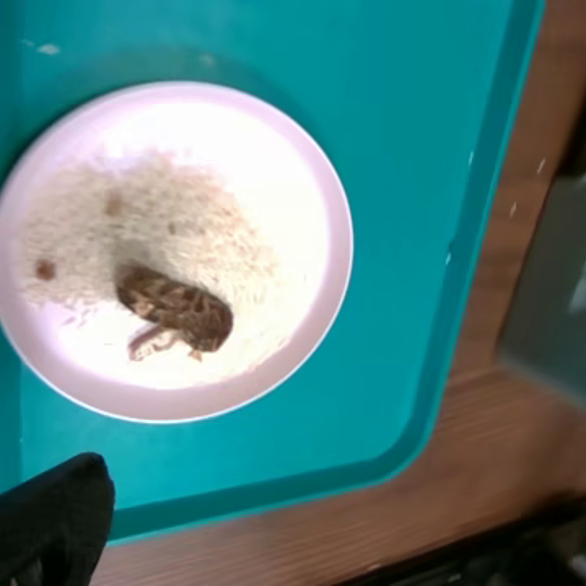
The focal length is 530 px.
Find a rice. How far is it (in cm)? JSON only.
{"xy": [157, 214], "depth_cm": 26.5}
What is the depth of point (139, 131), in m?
0.253
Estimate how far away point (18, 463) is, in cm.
28.5
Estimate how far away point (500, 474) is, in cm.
53.5
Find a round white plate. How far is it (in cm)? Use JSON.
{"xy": [181, 116], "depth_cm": 25.8}
